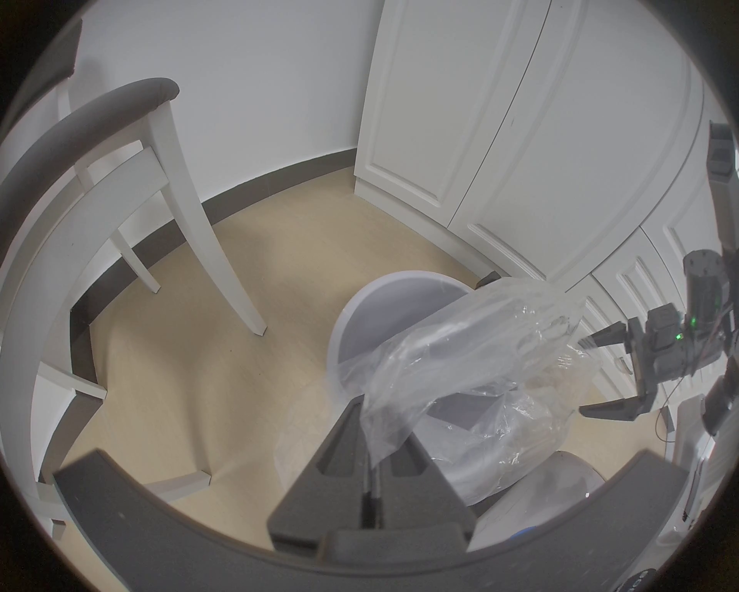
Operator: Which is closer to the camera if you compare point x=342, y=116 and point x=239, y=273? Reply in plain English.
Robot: point x=239, y=273
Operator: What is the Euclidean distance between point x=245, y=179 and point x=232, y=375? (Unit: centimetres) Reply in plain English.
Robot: Somewhere around 60.7 cm.
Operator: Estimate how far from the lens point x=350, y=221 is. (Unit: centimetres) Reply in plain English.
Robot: That's 65.4 cm.
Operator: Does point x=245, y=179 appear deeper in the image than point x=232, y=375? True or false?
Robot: True
